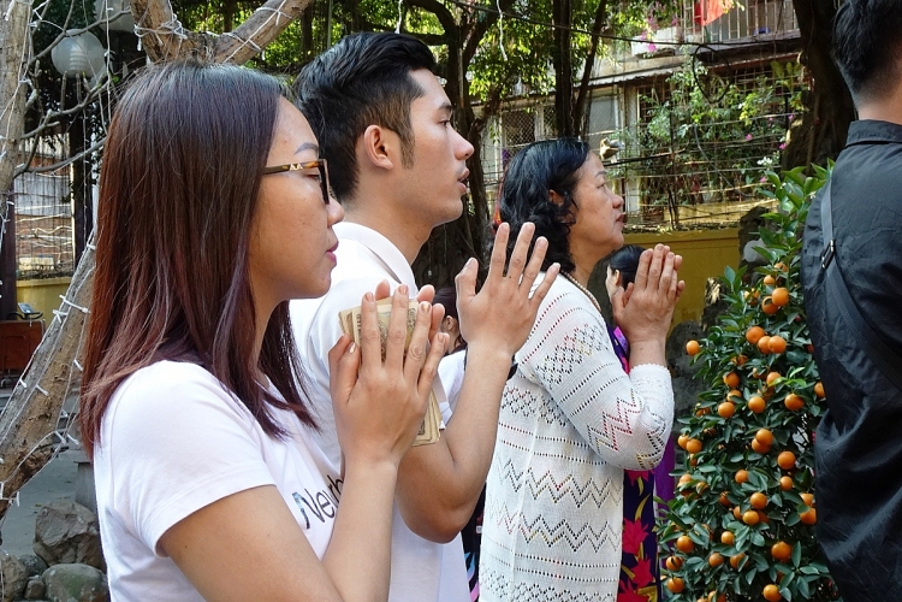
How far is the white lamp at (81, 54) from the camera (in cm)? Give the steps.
Endpoints: (51, 54), (104, 54)
Physical span ~ 30.3 cm
Span in the image = 104 - 51 = 53 px
Focal length ~ 930 px
Distance = focal length * physical span / span in the image = 930 * 30.3 / 53 = 531.7 cm
